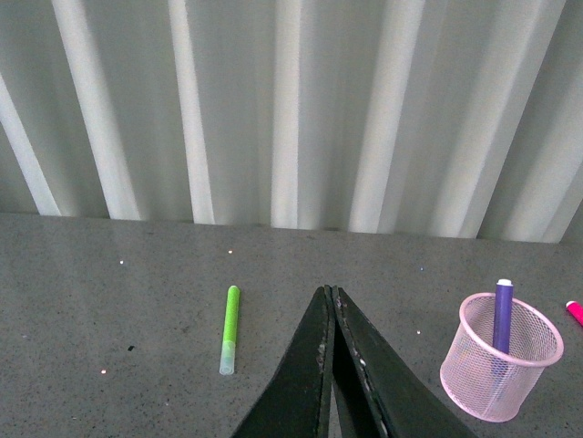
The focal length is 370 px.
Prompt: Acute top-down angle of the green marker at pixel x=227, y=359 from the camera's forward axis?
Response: Approx. 5°.

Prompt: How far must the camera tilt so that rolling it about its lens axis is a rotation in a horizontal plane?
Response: Approx. 61°.

